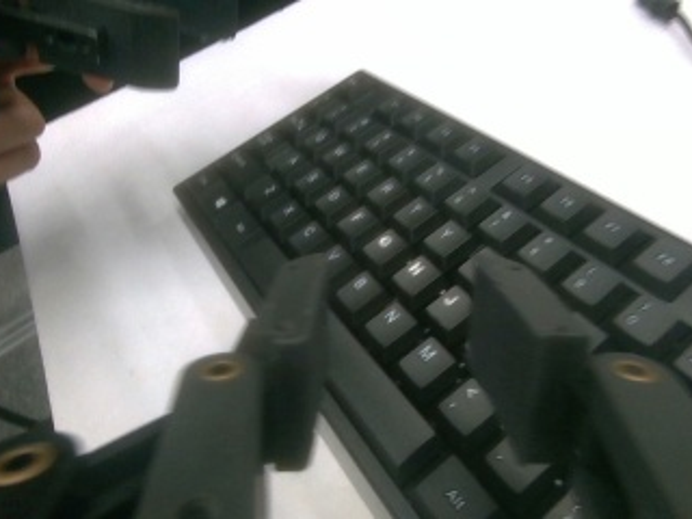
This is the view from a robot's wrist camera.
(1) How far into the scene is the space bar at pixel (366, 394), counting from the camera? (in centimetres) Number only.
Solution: 14
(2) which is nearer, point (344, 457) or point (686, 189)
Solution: point (344, 457)
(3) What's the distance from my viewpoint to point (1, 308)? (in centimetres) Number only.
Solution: 122
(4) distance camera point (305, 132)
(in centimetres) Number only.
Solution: 24
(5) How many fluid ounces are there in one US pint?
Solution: There are 16 US fluid ounces in one US pint.
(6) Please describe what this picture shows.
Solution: The picture shows a black keyboard on a white surface, with dark gripper jaws in the foreground and part of a person's hand near a dark device at the upper left.
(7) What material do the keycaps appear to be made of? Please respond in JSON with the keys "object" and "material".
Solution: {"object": "keycaps", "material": "plastic"}
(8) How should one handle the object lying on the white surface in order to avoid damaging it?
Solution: It should be held by its outer edges or frame, without pressing or pulling on the individual keys.
